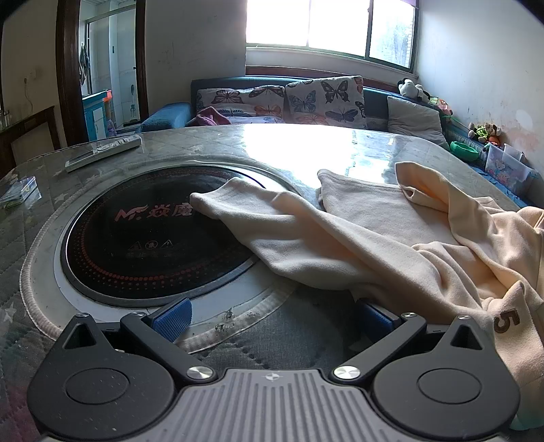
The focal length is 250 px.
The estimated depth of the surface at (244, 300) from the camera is 162mm.
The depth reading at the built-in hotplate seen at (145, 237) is 209mm.
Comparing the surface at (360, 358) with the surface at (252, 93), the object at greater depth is the surface at (252, 93).
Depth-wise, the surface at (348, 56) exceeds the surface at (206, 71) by 629mm.
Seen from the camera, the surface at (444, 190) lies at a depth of 235mm.
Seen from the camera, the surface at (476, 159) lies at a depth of 1526mm.
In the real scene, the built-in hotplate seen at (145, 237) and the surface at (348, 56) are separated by 2978mm, point to point.
